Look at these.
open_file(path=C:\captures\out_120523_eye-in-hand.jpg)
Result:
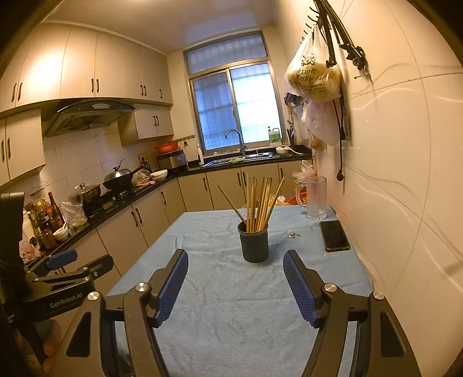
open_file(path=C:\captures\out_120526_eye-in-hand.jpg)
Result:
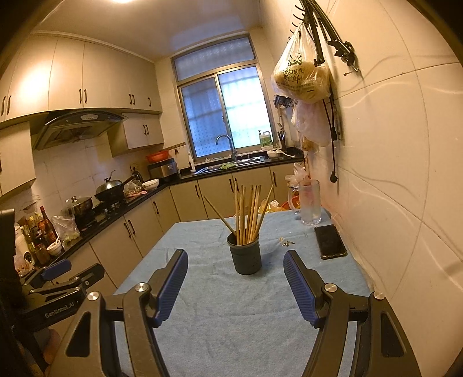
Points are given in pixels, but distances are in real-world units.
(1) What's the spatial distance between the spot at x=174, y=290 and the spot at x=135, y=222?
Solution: 1438 millimetres
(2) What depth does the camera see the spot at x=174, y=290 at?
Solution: 96 millimetres
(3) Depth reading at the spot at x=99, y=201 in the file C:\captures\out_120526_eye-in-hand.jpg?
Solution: 1401 millimetres
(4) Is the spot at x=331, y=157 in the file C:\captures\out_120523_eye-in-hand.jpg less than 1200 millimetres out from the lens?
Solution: yep
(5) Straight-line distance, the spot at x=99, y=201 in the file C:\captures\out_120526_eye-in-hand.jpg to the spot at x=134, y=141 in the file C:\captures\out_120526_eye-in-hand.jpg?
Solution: 747 millimetres
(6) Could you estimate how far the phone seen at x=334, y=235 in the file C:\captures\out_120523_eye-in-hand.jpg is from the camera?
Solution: 488 millimetres
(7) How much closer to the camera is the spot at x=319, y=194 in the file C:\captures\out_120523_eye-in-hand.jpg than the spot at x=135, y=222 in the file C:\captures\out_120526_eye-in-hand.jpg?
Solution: 720 millimetres
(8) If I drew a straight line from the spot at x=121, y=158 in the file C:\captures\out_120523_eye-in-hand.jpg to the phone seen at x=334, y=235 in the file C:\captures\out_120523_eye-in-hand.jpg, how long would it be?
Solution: 2083 millimetres
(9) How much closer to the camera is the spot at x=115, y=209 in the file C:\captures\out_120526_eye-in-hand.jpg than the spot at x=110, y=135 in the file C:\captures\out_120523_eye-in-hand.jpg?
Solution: 259 millimetres
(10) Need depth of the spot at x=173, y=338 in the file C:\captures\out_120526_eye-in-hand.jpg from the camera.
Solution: 280 millimetres
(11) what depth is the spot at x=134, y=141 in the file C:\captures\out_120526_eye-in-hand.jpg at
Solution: 1649 millimetres
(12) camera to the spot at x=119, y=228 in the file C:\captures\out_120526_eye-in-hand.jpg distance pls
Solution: 1124 millimetres
